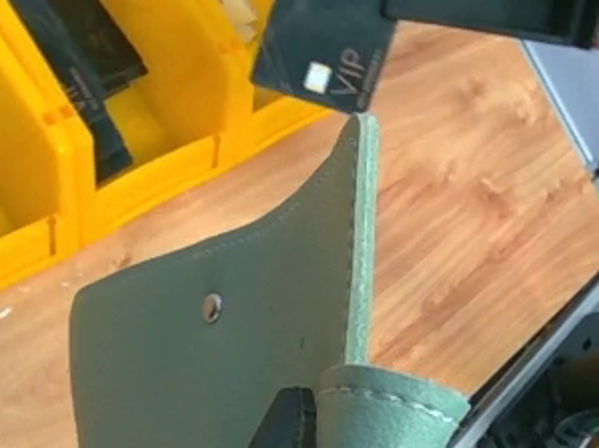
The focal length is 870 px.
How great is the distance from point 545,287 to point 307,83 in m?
0.456

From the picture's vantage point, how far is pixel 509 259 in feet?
2.380

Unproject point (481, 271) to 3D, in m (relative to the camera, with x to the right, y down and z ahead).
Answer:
(0.148, 0.039, 0.697)

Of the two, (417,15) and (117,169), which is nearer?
(417,15)

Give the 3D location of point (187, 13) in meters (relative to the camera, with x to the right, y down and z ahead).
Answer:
(-0.061, -0.116, 0.495)

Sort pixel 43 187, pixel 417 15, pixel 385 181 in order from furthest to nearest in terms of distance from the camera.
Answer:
pixel 385 181 > pixel 43 187 > pixel 417 15

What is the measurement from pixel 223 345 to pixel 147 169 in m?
0.321

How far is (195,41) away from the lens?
50.1cm

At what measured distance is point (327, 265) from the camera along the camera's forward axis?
5.73 inches

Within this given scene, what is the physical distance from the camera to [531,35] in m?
0.363

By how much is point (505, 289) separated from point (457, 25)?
1.282ft

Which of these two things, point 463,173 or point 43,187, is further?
point 463,173

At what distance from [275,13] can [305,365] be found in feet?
0.742

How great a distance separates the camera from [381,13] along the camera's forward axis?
1.149 ft

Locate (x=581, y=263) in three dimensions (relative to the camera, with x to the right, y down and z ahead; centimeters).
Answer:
(26.3, 3.7, 79.1)

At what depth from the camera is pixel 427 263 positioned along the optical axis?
0.661 m

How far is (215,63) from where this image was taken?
0.498 meters

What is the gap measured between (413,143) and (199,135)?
0.749ft

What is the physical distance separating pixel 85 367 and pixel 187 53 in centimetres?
32.3

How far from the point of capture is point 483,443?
0.631m

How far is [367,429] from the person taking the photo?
100 millimetres

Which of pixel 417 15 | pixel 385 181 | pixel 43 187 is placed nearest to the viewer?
pixel 417 15
